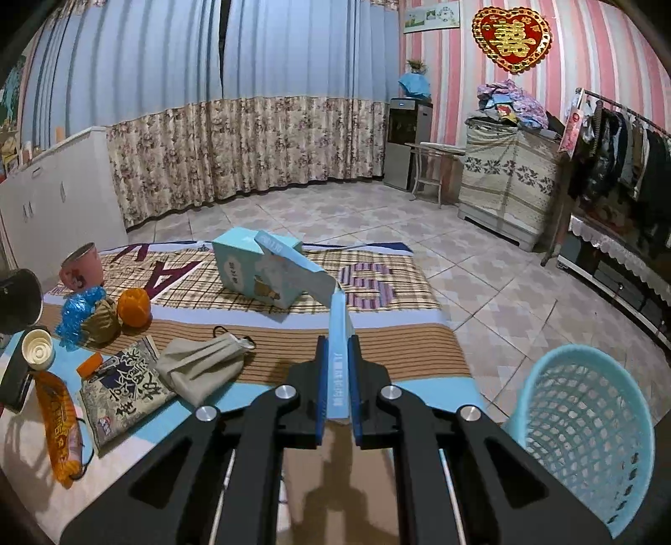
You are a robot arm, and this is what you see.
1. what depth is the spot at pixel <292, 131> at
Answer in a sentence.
I'd estimate 218 cm.
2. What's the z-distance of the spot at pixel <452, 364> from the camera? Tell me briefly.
Maybe 22 cm.
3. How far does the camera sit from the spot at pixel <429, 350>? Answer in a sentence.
The spot at pixel <429, 350> sits about 24 cm away.
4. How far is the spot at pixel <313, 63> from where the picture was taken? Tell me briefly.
Estimated at 187 cm.
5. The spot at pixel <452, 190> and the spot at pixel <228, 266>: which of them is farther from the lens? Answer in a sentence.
The spot at pixel <452, 190> is the farther one.
